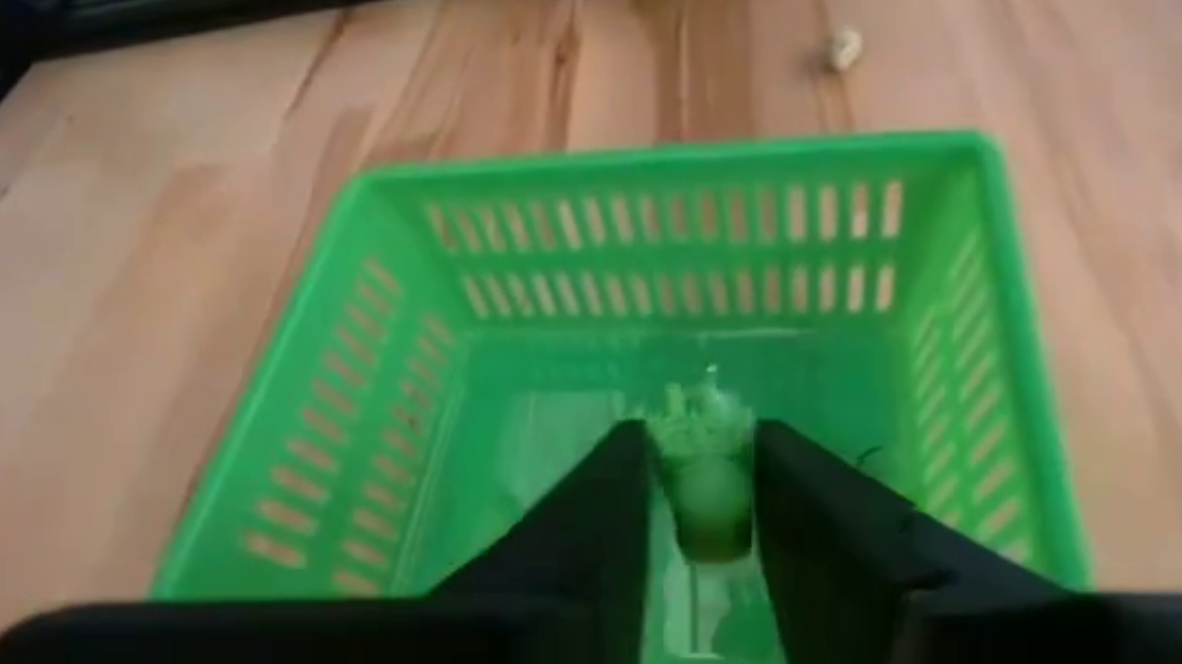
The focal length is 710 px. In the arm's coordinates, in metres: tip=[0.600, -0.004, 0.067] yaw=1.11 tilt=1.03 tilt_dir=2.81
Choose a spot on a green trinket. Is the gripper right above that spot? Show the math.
Green trinket: pixel (704, 467)
Going straight down, the gripper lands at: (711, 448)
Error right in the picture ≈ 0.000 m
Error up in the picture ≈ -0.007 m
Picture right, in the arm's axes = (cos(yaw), sin(yaw)) = (cos(1.11), sin(1.11)) = (0.445, 0.896)
Picture up, in the arm's axes = (-sin(yaw), cos(yaw)) = (-0.896, 0.445)
Move = error right × picture right + error up × picture up = 0.000 × (0.445, 0.896) + (-0.007) × (-0.896, 0.445) = (0.006, -0.003) m
New position = tip + move = (0.600, -0.004) + (0.006, -0.003) = (0.606, -0.007) m
Length of the move = √(0.006² + (-0.003)²) = 0.007 m
Lined up (within 0.02 m)? 0.007 < 0.02, so yes
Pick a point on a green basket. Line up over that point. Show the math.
Green basket: pixel (980, 372)
Going straight down, the gripper lands at: (711, 448)
Error right in the picture ≈ 0.051 m
Error up in the picture ≈ 0.024 m
Picture right, in the arm's axes = (cos(yaw), sin(yaw)) = (cos(1.11), sin(1.11)) = (0.445, 0.896)
Picture up, in the arm's axes = (-sin(yaw), cos(yaw)) = (-0.896, 0.445)
Move = error right × picture right + error up × picture up = 0.051 × (0.445, 0.896) + 0.024 × (-0.896, 0.445) = (0.001, 0.056) m
New position = tip + move = (0.600, -0.004) + (0.001, 0.056) = (0.601, 0.052) m
Length of the move = √(0.001² + 0.056²) = 0.056 m
Lined up before the move (within 0.02 m)? 0.056 ≥ 0.02, so no
